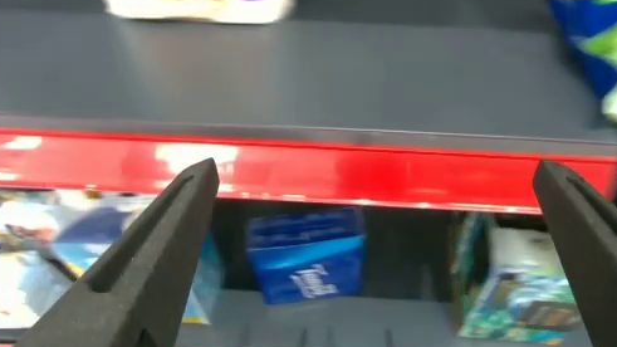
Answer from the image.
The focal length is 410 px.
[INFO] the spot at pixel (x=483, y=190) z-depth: 25 cm
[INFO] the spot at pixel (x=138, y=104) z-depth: 29 cm
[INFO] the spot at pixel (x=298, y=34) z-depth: 34 cm
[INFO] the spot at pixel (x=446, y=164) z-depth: 25 cm
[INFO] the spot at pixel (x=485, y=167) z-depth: 24 cm
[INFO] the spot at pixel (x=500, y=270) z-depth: 43 cm
